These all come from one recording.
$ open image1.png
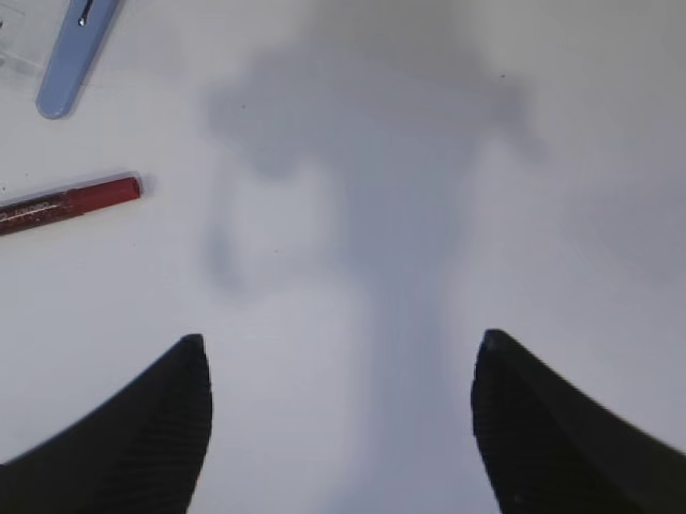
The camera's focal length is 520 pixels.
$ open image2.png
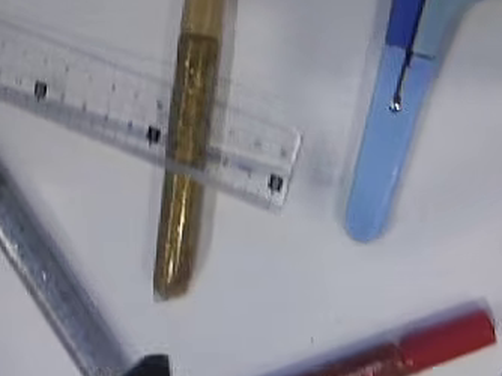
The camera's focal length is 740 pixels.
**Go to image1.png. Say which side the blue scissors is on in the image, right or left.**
Left

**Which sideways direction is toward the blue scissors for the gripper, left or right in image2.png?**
Right

